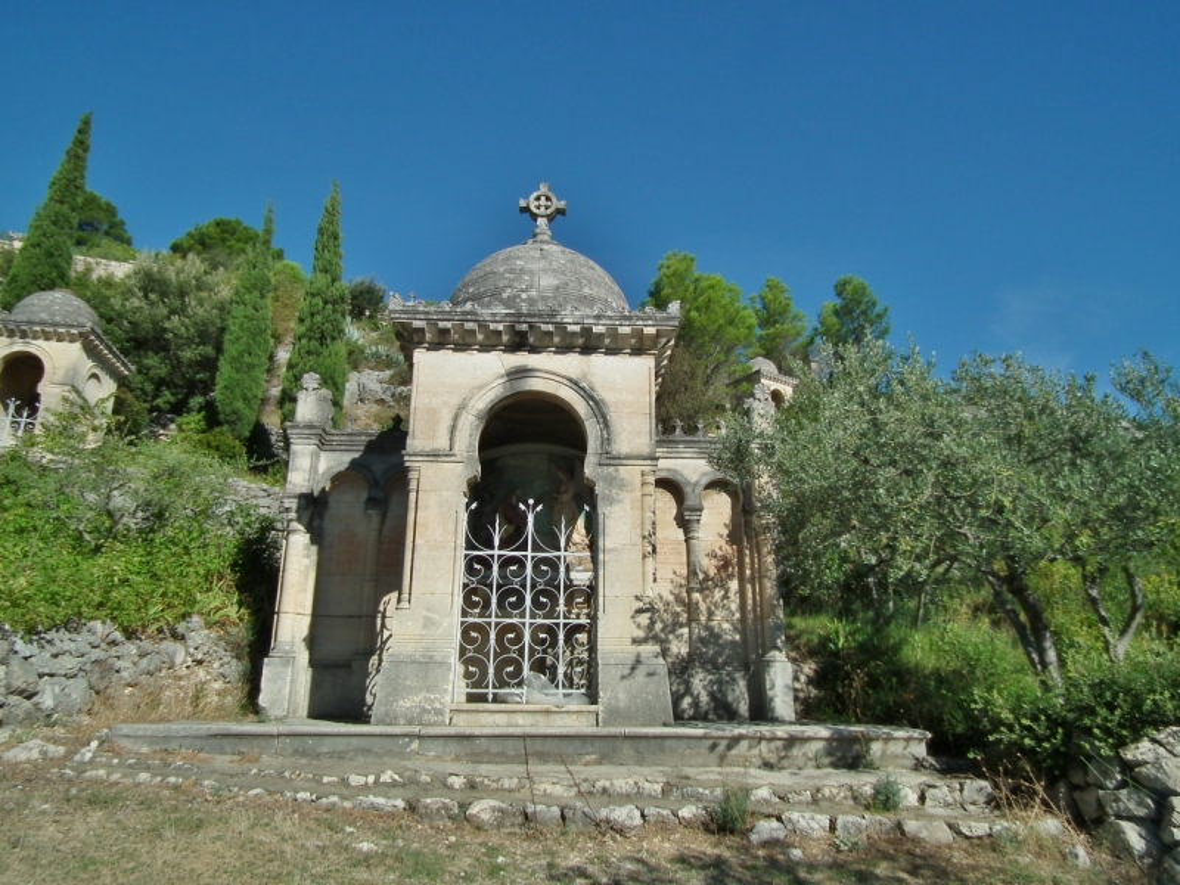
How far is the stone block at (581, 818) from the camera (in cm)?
706.2
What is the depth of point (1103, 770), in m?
7.31
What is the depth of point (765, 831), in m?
6.96
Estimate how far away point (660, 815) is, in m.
7.16
